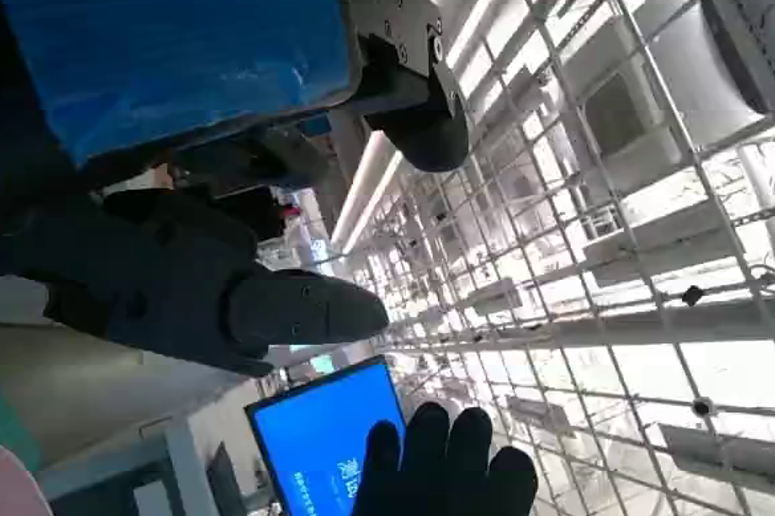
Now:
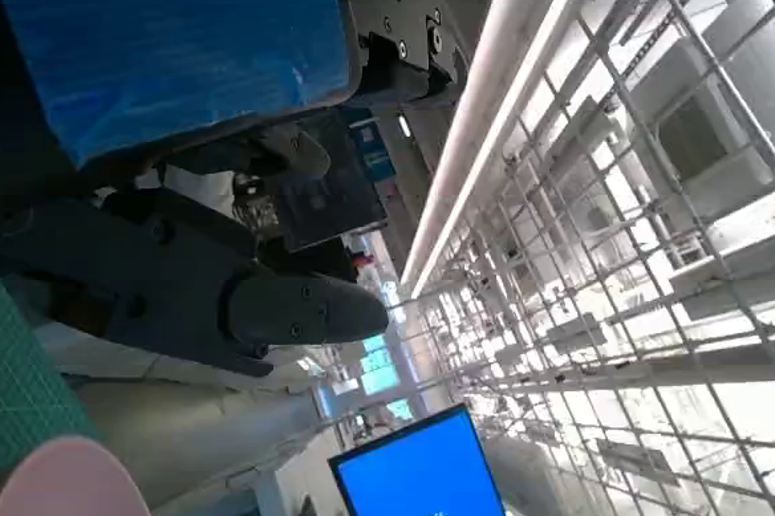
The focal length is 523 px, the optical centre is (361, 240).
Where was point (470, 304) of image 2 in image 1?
[397, 265]
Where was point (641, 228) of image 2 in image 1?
[562, 199]
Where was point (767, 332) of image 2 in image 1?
[662, 300]
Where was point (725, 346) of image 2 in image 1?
[626, 312]
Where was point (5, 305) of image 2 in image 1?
out of view
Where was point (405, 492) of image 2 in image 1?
[320, 439]
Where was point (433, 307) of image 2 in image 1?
[361, 266]
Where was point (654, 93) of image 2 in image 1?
[585, 68]
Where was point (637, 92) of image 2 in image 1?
[569, 65]
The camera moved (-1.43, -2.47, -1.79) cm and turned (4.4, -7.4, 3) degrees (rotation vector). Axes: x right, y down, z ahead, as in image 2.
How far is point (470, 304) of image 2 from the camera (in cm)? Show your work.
In image 1: (397, 265)
Lens distortion: small
With the camera's turn undone = (397, 265) rotated by (-4.4, 7.4, -3) degrees = (469, 303)
Disparity in x = 469 − 470 = -1 px, too small to triangulate
Depth by eye ≈ 554.0 cm
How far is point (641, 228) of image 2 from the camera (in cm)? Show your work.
In image 1: (562, 199)
Lens distortion: small
With the camera's turn undone = (562, 199) rotated by (-4.4, 7.4, -3) degrees = (641, 225)
Disparity in y = 225 − 228 = -3 px, too small to triangulate
Depth by eye ≈ 337.8 cm
